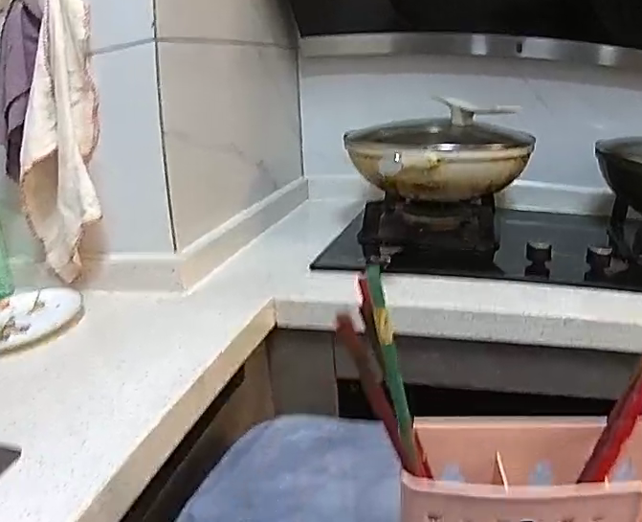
When you look at this picture and think about how far things are from the camera, which would you say is nearer, the point at (80,289) or the point at (519,447)? Use a full sentence.
Answer: Between the point at (80,289) and the point at (519,447), the lens is nearest to the point at (519,447).
Which of the two, the point at (639,380) or the point at (315,242), is further from the camera? Use a full sentence.
Answer: When the point at (639,380) and the point at (315,242) are compared by camera distance, the farther is the point at (315,242).
Does the point at (16,200) fall at a range of less than 640 mm from the camera?
Answer: No
Distance of the point at (39,242) from the lens? Use a full sentence.
Answer: The camera is separated from the point at (39,242) by 873 mm.
